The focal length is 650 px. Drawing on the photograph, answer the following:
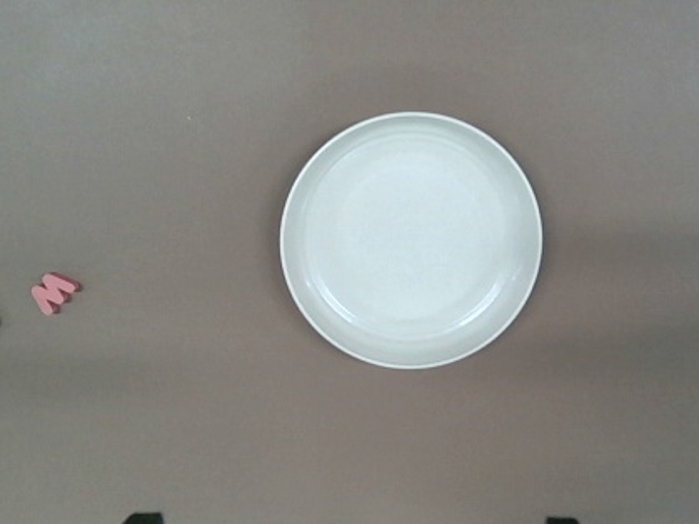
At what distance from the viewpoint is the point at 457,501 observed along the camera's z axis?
0.56 metres

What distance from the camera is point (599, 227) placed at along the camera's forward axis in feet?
1.63

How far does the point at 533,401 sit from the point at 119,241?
0.36 metres

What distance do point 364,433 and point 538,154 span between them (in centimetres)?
27.2

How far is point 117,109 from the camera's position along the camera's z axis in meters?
0.50

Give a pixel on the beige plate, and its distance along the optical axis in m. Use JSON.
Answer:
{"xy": [412, 241], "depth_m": 0.506}

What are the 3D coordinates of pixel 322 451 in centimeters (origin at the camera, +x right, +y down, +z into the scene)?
(-2.3, 16.5, 55.7)

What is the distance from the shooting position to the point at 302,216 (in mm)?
498

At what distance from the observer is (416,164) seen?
49.0 cm

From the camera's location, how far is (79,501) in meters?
0.58

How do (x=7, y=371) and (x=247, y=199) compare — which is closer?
(x=247, y=199)

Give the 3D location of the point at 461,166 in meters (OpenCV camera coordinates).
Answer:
(0.085, -0.072, 0.487)

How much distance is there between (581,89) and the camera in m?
0.47

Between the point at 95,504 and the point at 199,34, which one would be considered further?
the point at 95,504

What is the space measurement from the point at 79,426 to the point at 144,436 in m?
0.06

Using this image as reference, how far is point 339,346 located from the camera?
0.51 meters

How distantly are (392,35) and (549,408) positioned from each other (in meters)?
0.33

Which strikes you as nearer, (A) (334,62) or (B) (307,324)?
(A) (334,62)
